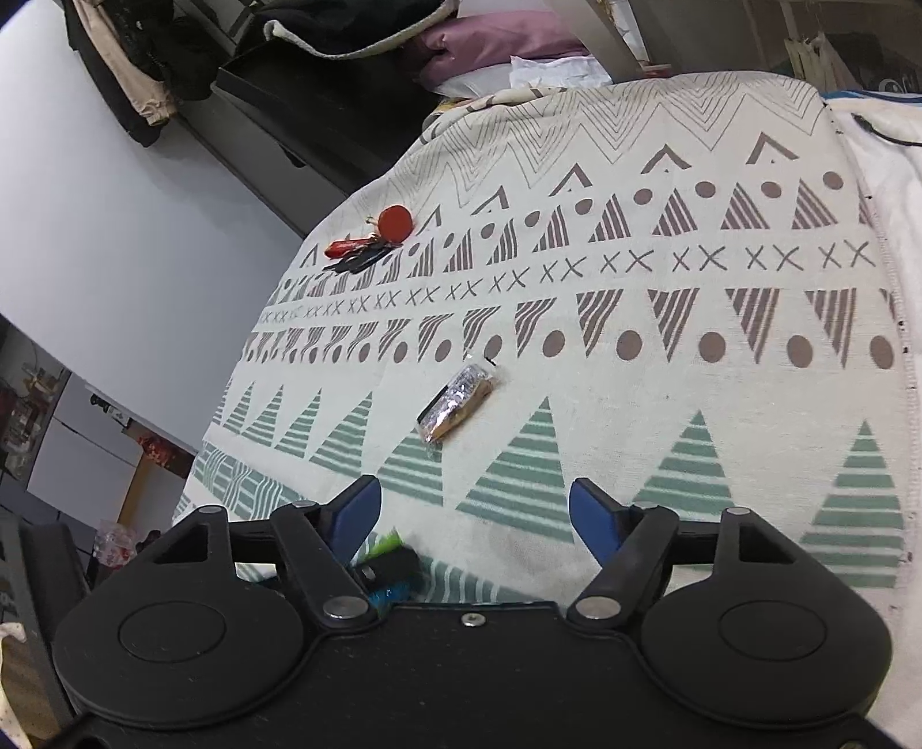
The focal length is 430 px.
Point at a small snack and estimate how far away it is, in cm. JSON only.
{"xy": [459, 398], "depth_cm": 25.6}
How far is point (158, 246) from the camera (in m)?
1.124
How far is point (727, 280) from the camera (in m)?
0.202
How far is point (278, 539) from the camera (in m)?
0.077
